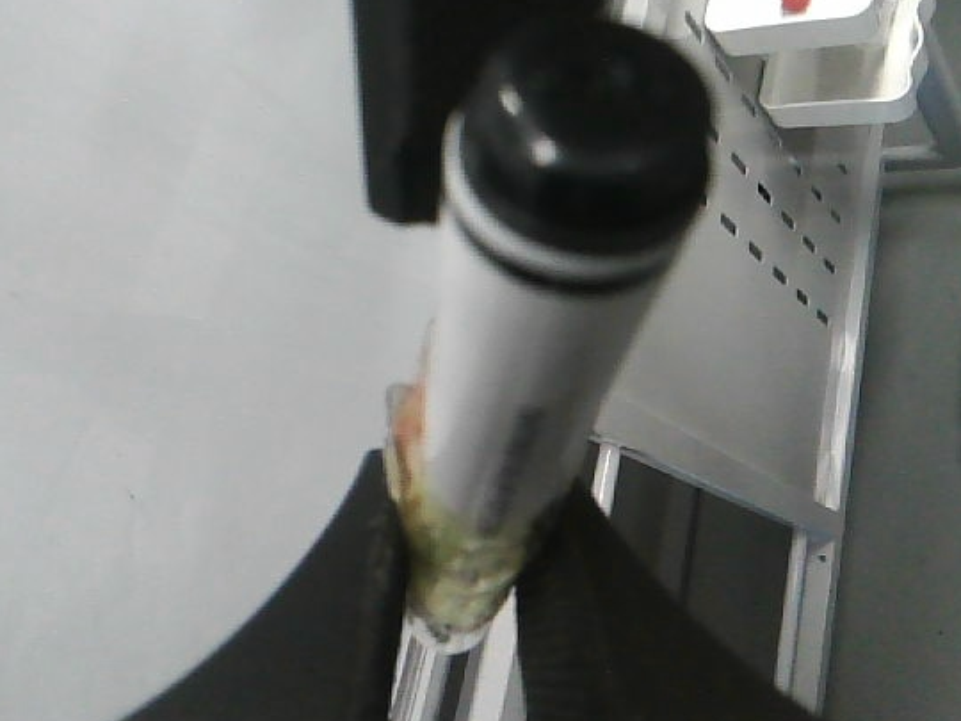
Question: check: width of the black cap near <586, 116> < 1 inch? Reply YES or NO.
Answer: YES

